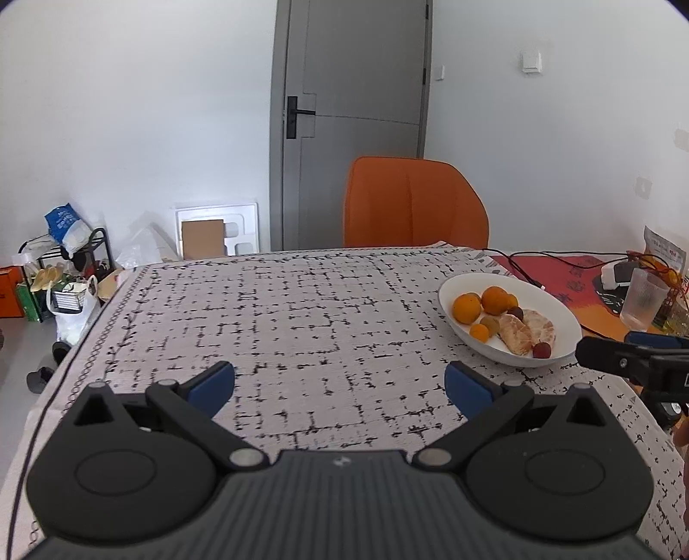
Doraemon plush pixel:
not found
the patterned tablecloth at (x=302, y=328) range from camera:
38 cm
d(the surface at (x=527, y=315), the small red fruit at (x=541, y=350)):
9 cm
